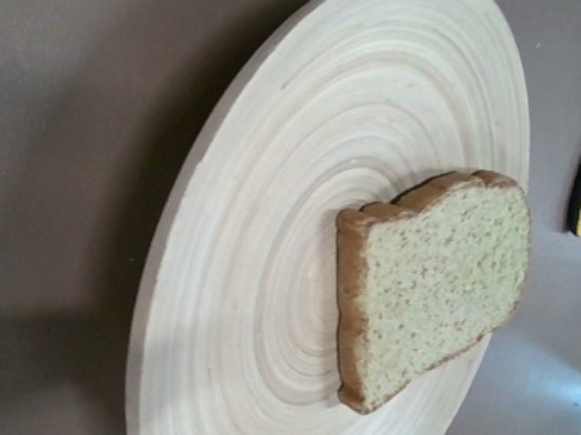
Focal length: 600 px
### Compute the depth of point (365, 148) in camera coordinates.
Roughly 11.9 inches

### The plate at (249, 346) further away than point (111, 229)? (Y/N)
Y

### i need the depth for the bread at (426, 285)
Roughly 13.4 inches

